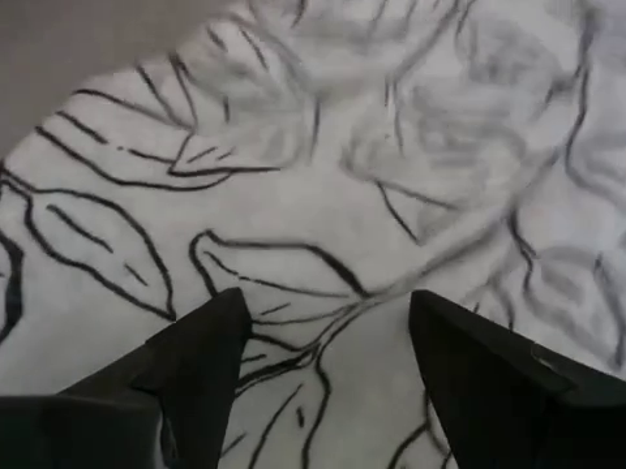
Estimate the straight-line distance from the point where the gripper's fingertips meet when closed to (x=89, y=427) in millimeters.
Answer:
74

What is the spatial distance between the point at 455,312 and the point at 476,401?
0.81 inches

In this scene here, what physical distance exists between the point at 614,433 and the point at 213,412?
0.209ft

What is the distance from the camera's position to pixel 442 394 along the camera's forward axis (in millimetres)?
89

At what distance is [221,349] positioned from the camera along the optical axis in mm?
85

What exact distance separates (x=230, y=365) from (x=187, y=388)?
1.02 inches

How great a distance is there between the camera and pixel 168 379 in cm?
6.1

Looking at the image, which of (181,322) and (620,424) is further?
(181,322)

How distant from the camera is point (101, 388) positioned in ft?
0.190

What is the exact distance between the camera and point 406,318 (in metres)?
0.106

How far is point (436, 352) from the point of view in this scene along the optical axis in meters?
0.092

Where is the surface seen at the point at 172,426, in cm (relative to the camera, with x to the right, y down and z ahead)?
(-2.1, 2.9, 6.1)

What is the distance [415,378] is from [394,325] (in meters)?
0.014

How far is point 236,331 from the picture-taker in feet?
0.311

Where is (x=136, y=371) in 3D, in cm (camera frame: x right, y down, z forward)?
(-2.7, 2.1, 6.3)

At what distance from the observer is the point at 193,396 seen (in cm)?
7.0

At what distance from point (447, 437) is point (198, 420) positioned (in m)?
0.051

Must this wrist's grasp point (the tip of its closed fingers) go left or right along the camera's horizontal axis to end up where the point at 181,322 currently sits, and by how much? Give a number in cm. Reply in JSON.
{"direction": "left", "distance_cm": 2.9}

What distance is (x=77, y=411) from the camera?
38 millimetres

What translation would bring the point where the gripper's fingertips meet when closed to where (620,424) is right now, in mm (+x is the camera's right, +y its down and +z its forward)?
(32, 1, -61)

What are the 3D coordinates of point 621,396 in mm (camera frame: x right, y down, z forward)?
(42, 22, 59)

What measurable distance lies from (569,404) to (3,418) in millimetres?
64

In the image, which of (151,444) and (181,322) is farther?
(181,322)
